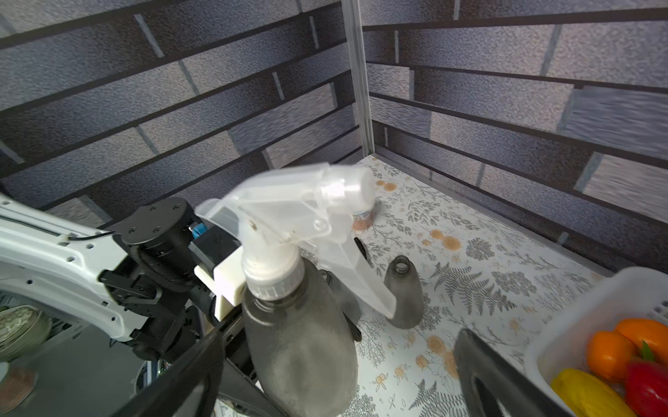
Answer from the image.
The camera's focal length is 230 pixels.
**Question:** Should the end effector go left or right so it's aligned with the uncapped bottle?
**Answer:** right

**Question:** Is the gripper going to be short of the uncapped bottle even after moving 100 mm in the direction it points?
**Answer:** yes

